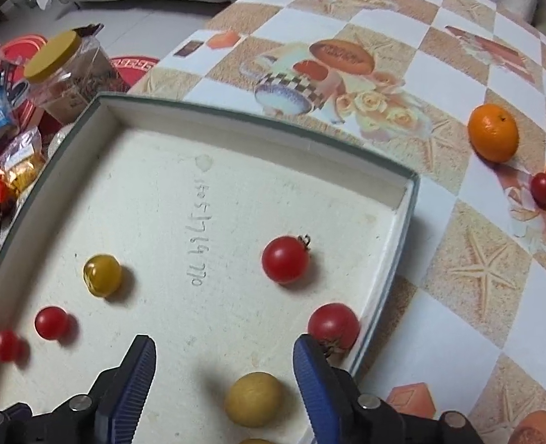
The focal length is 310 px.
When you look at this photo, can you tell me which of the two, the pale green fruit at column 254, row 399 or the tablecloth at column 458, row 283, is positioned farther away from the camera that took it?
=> The tablecloth.
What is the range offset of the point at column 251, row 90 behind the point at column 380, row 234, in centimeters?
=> 5.4 cm.
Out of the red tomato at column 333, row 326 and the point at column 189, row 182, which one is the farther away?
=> The point at column 189, row 182.
